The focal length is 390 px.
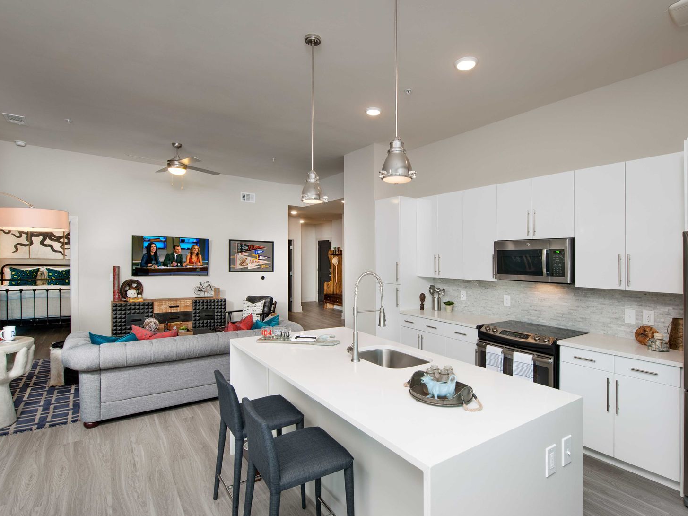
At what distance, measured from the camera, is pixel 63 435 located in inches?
139

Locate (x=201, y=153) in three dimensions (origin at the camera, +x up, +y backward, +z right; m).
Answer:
(1.63, -6.10, -2.21)

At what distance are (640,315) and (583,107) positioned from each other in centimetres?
193

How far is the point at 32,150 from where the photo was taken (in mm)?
5917

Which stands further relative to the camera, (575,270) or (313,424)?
(575,270)

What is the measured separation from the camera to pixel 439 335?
4269mm

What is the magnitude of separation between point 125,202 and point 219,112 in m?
3.40

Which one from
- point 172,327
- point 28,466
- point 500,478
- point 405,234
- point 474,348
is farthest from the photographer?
point 172,327

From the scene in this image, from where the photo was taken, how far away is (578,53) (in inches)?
110

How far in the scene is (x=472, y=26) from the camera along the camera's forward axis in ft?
8.33

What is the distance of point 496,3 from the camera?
2304mm

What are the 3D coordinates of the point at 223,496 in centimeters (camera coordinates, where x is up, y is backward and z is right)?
(-155, -263, -78)

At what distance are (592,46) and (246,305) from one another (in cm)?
642

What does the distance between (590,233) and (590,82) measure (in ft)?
4.40

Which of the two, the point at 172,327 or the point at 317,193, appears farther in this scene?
the point at 172,327

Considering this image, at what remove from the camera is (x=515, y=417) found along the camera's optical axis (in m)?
1.50

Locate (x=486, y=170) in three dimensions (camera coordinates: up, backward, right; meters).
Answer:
(1.03, -4.42, 1.67)

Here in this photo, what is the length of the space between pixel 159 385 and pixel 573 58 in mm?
4638

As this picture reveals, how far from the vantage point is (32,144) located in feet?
19.1

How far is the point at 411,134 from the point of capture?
188 inches

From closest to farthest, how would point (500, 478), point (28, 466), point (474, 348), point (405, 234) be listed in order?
point (500, 478)
point (28, 466)
point (474, 348)
point (405, 234)

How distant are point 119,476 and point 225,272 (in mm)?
5038

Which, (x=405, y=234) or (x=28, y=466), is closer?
(x=28, y=466)
